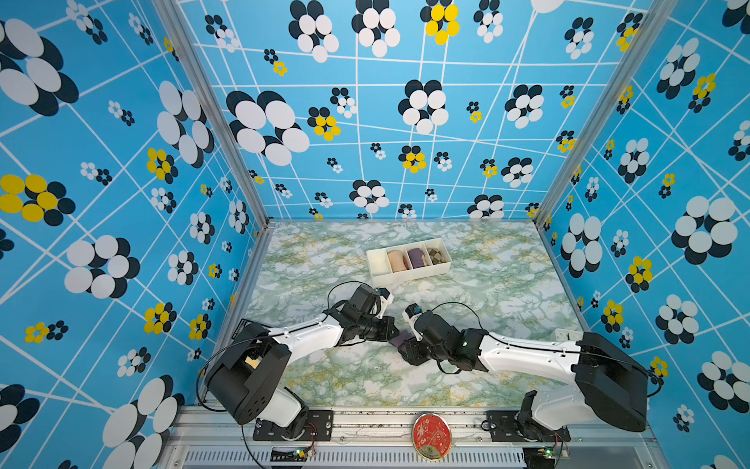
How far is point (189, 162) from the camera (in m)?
0.807
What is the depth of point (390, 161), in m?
1.057
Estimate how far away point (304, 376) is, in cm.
83.6
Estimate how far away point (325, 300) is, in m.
0.988
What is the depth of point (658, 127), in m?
0.726
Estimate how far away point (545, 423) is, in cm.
61.5
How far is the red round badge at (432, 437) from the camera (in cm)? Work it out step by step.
Real size ≈ 9.7 cm
Opposite edges: (412, 437), (451, 437)
Apparent size = 451 - 412 = 39 px
Focal length ≈ 290 px
Depth = focal length * real size / apparent size = 290 * 9.7 / 39 = 72.1 cm
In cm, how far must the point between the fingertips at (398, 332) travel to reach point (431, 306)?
17.0
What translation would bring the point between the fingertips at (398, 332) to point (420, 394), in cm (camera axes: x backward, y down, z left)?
5.8, 15.6, -5.8
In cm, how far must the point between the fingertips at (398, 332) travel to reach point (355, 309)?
22.0
